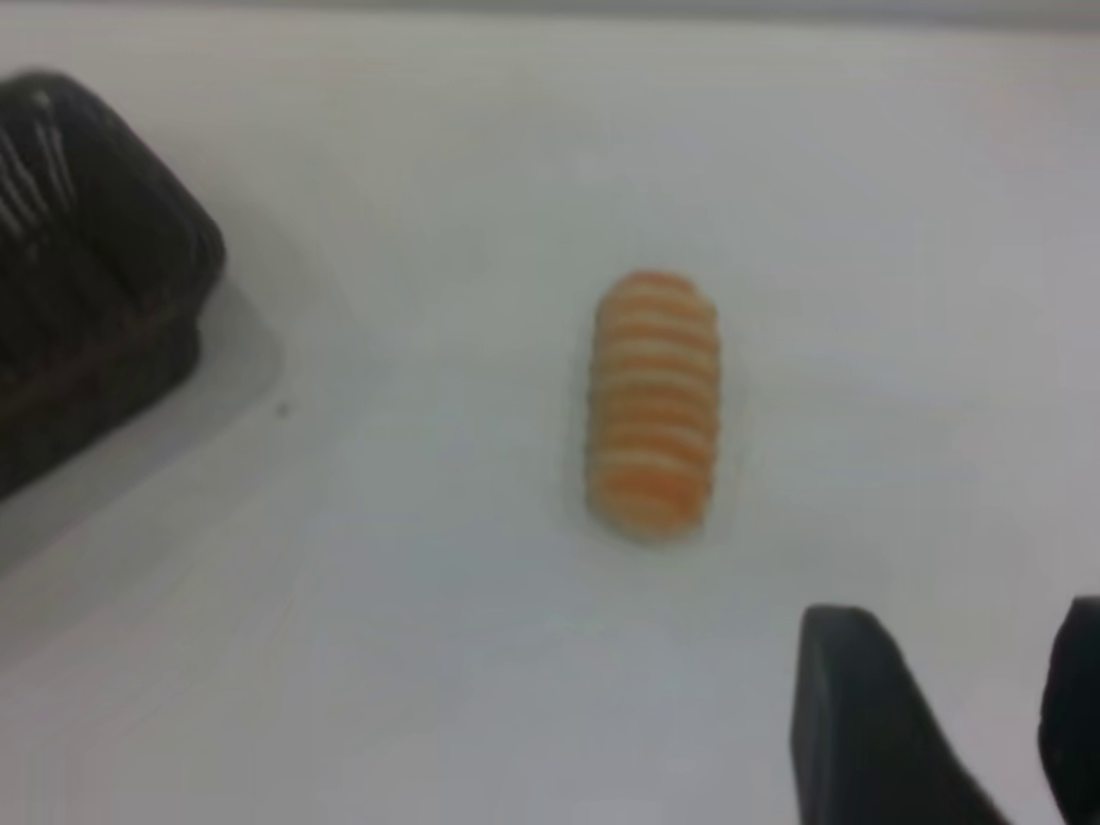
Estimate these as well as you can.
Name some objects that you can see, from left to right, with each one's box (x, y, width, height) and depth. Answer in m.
1. black plastic basket: [0, 74, 225, 423], 0.541 m
2. orange bread roll: [586, 272, 134, 268], 0.490 m

